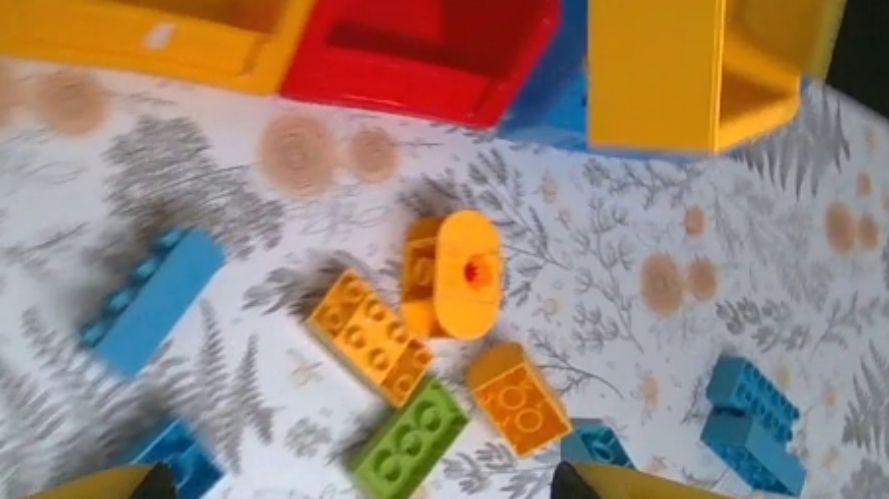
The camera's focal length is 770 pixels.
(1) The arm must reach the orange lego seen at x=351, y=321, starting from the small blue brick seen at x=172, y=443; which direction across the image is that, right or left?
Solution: right
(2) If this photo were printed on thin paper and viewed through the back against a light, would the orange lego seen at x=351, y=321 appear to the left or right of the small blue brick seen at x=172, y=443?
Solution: left
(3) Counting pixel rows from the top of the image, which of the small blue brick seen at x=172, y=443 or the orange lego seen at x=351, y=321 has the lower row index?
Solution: the orange lego
